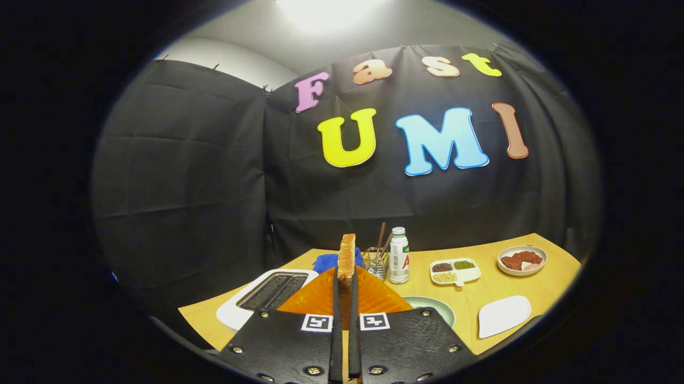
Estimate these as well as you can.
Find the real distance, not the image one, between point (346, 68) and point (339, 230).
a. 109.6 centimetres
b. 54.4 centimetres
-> a. 109.6 centimetres
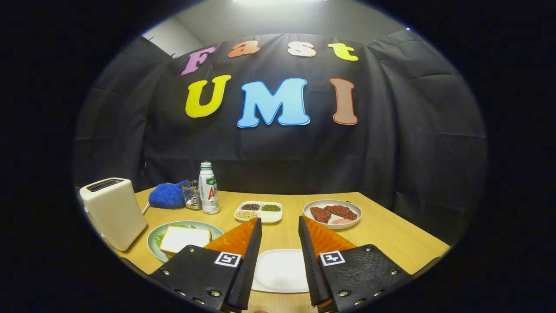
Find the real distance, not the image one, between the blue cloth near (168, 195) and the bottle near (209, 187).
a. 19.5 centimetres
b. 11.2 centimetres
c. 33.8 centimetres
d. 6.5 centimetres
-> a. 19.5 centimetres
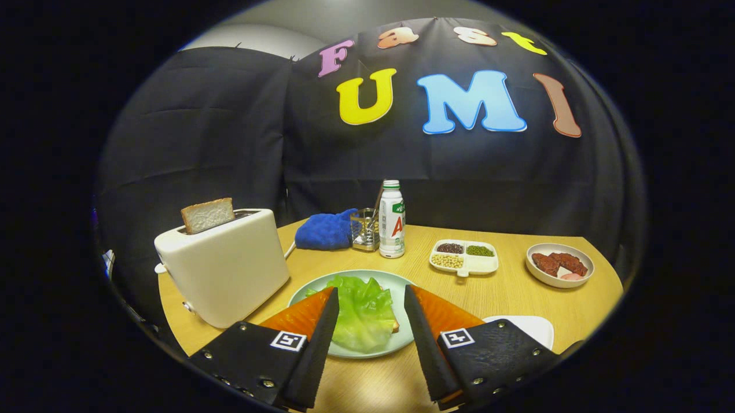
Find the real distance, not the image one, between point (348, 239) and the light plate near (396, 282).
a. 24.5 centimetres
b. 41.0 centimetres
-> a. 24.5 centimetres
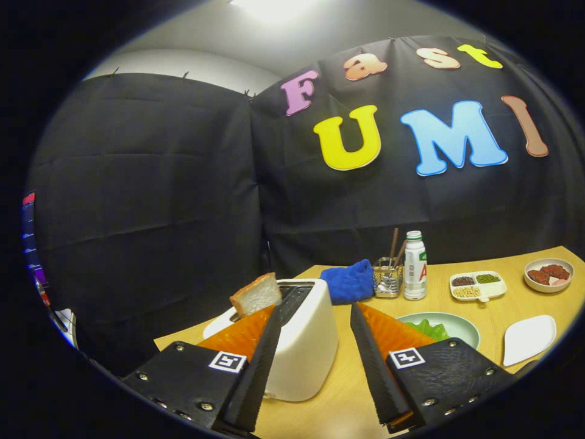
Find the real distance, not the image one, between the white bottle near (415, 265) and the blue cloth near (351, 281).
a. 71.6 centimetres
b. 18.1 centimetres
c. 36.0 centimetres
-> b. 18.1 centimetres
